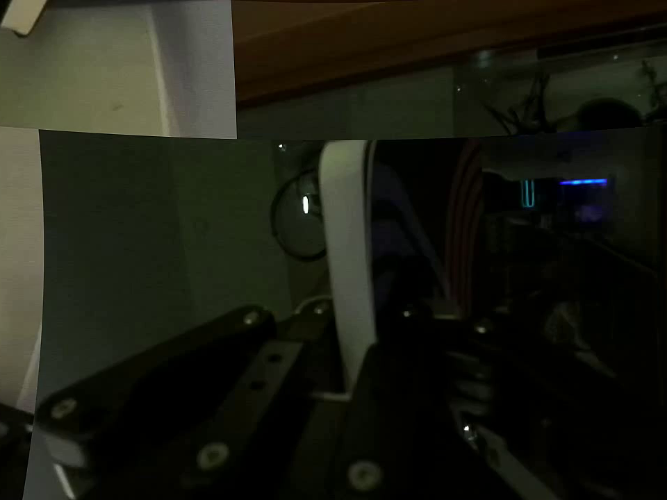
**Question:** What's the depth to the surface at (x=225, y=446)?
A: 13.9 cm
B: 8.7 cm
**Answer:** B

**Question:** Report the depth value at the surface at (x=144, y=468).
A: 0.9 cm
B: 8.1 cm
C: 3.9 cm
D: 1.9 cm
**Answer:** B

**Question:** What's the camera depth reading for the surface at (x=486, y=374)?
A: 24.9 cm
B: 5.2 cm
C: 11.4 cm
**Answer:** C

